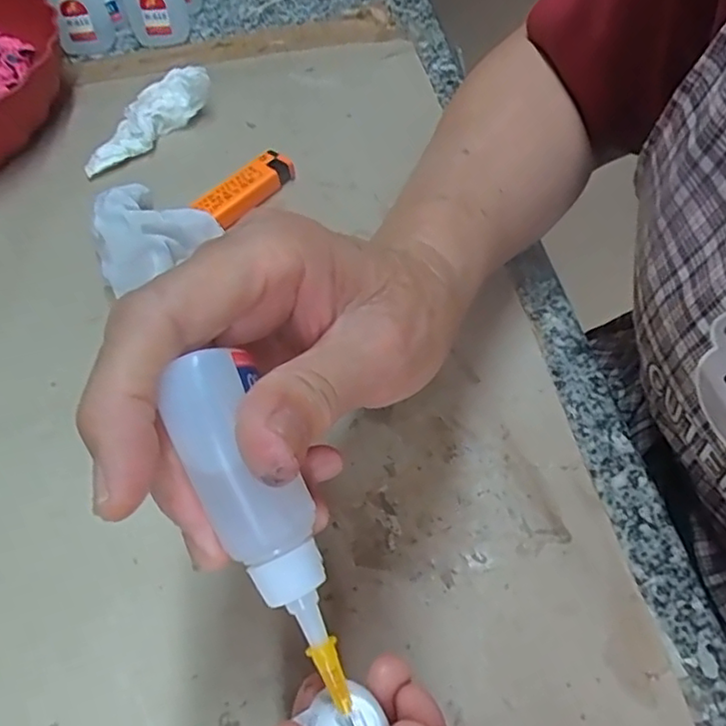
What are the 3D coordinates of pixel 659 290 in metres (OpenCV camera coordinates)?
(0.110, -0.027, 0.227)

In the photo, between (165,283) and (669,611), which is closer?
(165,283)

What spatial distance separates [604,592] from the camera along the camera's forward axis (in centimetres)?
21.8

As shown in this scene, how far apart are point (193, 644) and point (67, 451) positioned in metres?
0.108

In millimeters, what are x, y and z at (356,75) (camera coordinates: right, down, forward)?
(-5, -204, 443)

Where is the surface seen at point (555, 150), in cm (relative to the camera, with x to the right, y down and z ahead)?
(9.2, -10.1, 29.5)

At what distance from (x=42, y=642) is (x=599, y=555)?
20.6cm

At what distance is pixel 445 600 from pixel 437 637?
13 mm

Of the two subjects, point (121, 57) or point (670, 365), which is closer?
point (670, 365)

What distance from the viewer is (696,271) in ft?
0.692

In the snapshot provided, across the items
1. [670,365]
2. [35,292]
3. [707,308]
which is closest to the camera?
[707,308]

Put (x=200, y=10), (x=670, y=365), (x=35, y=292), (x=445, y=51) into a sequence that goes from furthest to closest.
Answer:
(x=200, y=10) > (x=445, y=51) > (x=35, y=292) > (x=670, y=365)

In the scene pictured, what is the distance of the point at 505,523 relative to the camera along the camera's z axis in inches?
9.28

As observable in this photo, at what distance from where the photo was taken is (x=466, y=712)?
0.644 ft

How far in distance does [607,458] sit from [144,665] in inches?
7.73

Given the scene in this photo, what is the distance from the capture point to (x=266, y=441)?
12.9 centimetres

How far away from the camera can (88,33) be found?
0.506 meters

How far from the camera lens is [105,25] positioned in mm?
524

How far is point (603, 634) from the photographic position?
8.22 inches

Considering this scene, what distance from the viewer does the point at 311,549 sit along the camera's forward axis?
0.146m

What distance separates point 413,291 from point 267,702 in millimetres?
144

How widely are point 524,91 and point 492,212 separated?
0.300ft

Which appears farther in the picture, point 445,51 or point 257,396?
point 445,51
